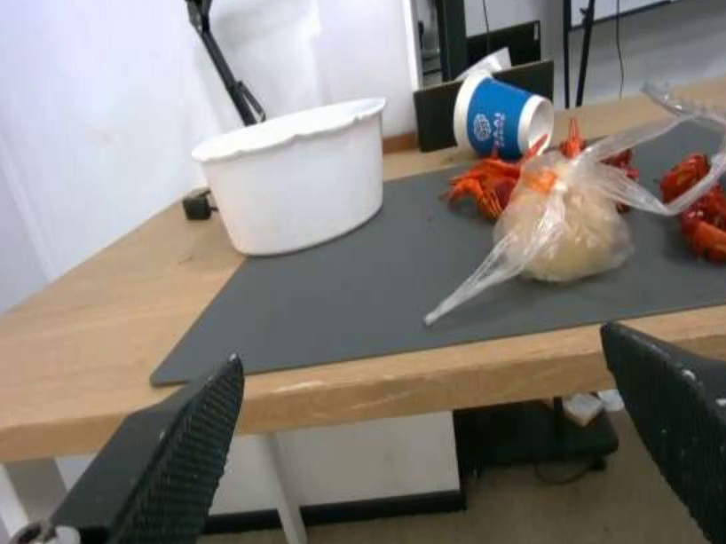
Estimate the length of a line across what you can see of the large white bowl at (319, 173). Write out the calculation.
Actual size ≈ 18.6 cm
Opposite edges: (217, 205), (382, 154)
Apparent size = √((382 - 217)² + (205 - 154)²) = 173 px
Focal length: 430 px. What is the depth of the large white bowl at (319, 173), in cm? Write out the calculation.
Distance = focal length × actual size / apparent size = 430 × 18.6 / 173 = 46.2 cm
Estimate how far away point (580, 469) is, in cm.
119.4
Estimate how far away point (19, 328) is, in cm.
45.7
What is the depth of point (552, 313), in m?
0.270
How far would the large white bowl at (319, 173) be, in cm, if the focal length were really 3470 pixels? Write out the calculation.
Distance = focal length × actual size / apparent size = 3470 × 18.6 / 173 = 373.1 cm
